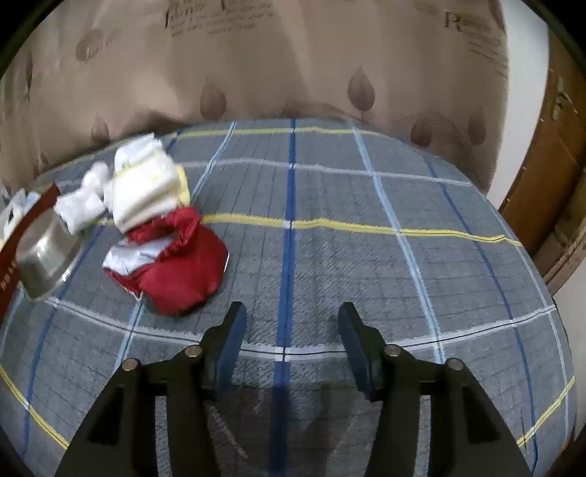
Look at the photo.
estimated depth of the point at <343, 374> ... 11.0 centimeters
proximity winner the point at <204, 323> vs the point at <281, 128> ... the point at <204, 323>
the point at <319, 203> vs the point at <127, 212> nearer ... the point at <127, 212>
depth to the point at <384, 178> ... 25.9 centimeters
Euclidean distance the point at <281, 128> to the point at <204, 323> ... 32.0 centimeters
